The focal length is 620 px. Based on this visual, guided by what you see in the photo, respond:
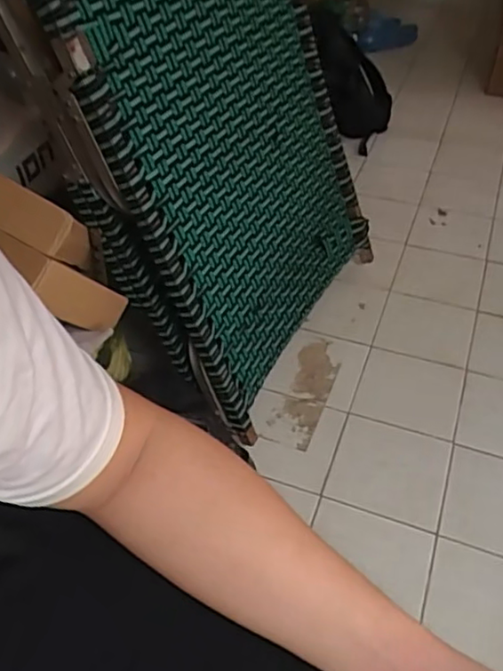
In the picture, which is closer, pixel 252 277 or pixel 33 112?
pixel 252 277

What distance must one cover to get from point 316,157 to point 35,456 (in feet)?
3.83

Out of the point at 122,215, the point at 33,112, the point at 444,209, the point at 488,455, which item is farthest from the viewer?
the point at 444,209

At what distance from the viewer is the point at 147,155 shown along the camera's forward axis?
35.73 inches

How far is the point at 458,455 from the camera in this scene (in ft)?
3.95

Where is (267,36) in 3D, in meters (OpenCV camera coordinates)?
(0.030, -0.564, 1.172)

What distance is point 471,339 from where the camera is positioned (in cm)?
145.9

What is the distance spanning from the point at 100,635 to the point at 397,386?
3.280ft

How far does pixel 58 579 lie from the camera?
42.3cm

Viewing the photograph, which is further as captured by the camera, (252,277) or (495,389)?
(495,389)

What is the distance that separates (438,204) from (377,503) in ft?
3.58

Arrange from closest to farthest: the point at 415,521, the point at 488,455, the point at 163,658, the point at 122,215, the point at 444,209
the point at 163,658
the point at 122,215
the point at 415,521
the point at 488,455
the point at 444,209

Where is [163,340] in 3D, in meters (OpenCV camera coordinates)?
(-0.156, 0.010, 1.090)

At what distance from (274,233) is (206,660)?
92.2cm

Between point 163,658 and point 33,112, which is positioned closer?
point 163,658

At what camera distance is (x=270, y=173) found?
3.945 ft

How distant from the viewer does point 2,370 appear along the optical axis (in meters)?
0.28

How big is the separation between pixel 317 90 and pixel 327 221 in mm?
284

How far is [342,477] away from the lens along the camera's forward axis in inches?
45.91

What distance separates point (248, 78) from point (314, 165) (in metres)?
0.31

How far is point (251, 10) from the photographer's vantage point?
1124mm

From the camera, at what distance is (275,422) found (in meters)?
1.25

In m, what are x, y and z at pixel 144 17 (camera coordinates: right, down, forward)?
(-0.155, -0.459, 0.884)
